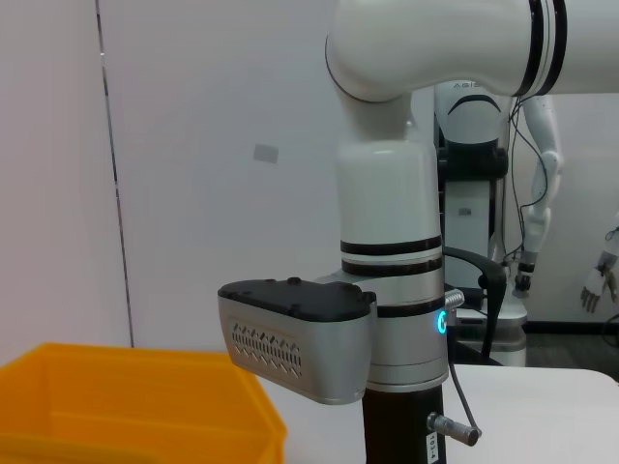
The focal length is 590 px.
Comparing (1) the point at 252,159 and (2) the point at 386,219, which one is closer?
(2) the point at 386,219

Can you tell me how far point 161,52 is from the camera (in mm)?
709

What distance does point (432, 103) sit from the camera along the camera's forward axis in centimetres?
67.9

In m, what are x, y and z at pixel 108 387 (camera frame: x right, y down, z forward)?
(-0.159, 0.126, 0.487)

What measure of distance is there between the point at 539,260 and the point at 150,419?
252.2 cm

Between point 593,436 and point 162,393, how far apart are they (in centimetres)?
39.0

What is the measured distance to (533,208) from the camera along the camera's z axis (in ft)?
7.024

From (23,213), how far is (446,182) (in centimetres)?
204.3

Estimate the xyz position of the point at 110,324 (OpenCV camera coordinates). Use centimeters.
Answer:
(-24.2, 11.4, 74.8)

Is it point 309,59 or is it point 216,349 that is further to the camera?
point 216,349

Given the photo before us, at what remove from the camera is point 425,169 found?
1.128 feet

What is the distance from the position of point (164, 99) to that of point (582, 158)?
230.2 cm

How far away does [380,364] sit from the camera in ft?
1.138

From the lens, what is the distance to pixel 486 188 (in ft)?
7.903

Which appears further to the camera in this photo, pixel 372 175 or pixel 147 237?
pixel 147 237

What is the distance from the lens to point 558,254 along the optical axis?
8.796ft

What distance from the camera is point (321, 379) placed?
0.289 m

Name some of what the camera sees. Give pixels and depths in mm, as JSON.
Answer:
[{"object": "trash can", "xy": [125, 405], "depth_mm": 487}]
